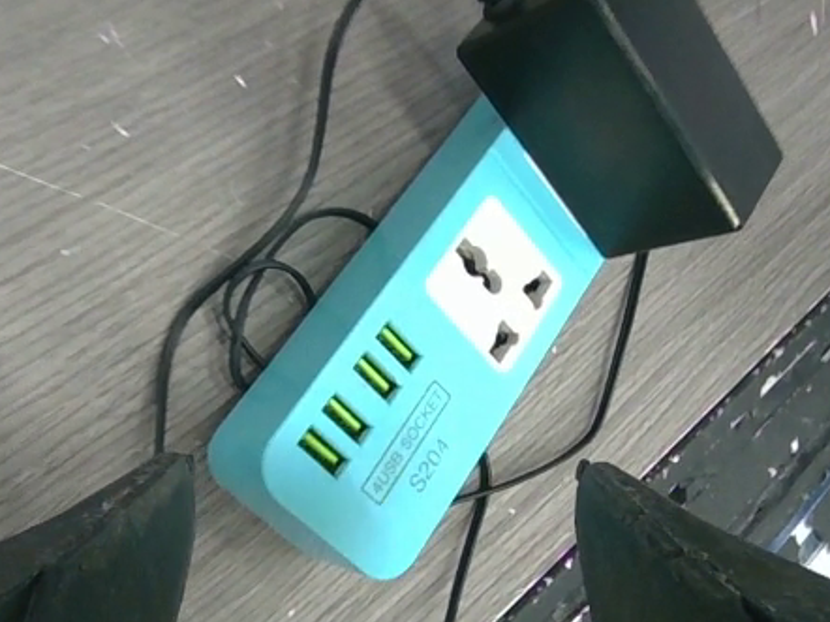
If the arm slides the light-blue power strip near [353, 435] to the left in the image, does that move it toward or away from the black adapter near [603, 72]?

away from

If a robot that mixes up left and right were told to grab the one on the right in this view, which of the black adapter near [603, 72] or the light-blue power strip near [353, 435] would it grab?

the light-blue power strip

